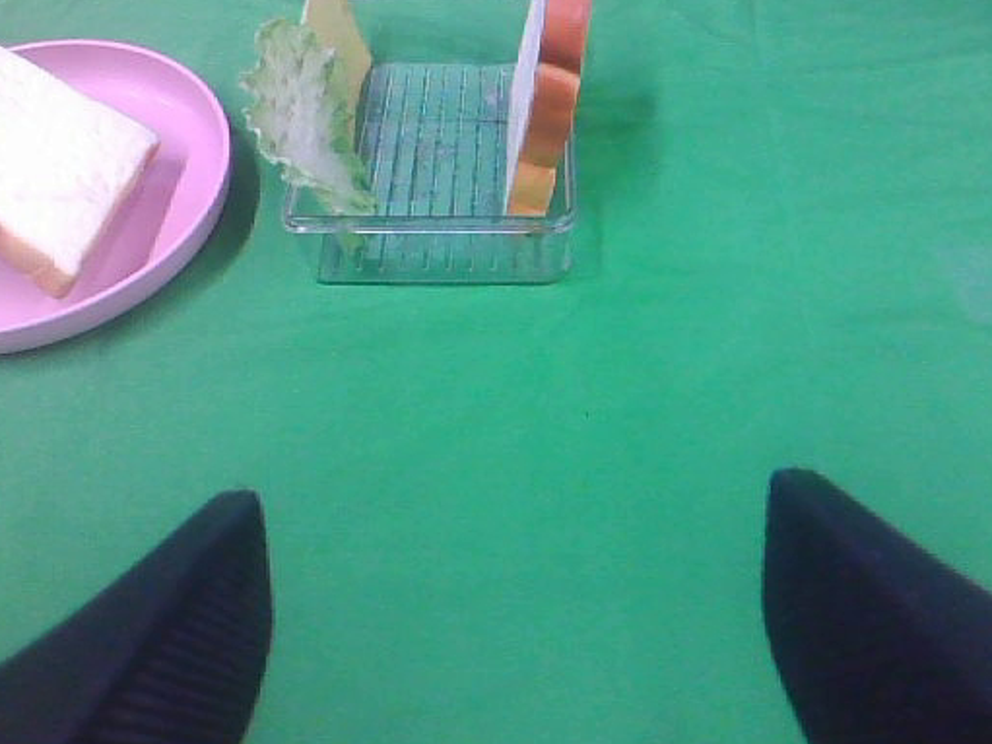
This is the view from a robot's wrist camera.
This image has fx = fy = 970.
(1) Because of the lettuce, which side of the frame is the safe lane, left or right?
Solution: right
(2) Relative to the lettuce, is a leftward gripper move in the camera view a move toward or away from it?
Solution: toward
